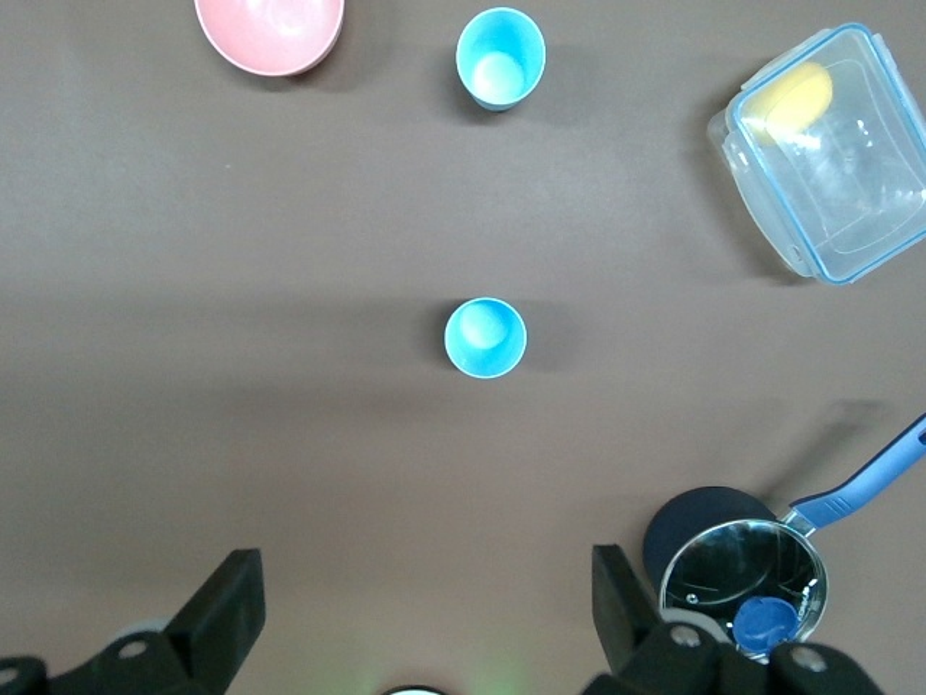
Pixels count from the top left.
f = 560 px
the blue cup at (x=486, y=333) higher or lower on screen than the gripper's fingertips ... Higher
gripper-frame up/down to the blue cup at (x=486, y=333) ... Up: 1in
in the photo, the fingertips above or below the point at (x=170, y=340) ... Below
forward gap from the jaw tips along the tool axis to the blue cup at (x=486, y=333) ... 17in
